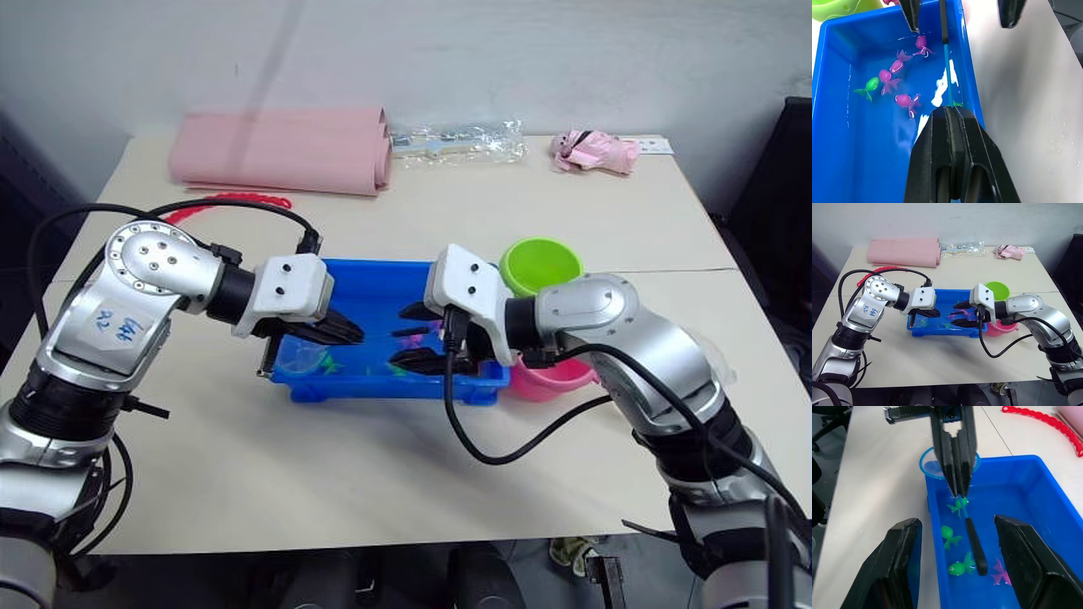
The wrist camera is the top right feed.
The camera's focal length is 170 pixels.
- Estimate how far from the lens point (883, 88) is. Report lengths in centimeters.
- 23.6 cm.
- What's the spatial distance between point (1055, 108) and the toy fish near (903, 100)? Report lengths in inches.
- 7.6 in.
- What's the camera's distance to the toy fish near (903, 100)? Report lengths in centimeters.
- 21.6 cm.
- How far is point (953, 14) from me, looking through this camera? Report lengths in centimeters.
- 20.8 cm.
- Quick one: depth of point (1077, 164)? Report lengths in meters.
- 0.183 m.
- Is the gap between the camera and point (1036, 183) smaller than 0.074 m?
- No.
